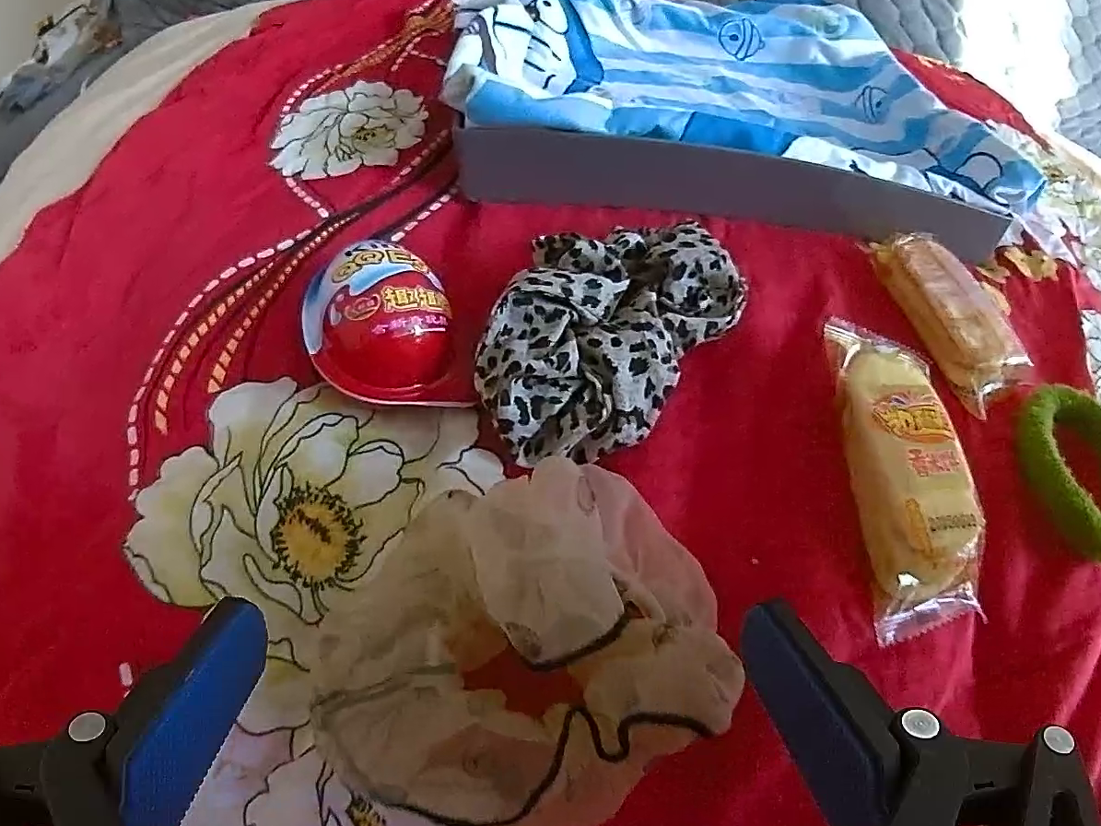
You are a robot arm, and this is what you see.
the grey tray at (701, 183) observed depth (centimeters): 21.8
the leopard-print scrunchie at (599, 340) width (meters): 0.060
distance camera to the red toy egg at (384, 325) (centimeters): 17.4
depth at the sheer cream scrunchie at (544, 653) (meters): 0.110
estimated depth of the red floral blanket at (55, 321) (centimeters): 21.7
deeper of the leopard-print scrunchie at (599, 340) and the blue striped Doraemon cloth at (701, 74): blue striped Doraemon cloth
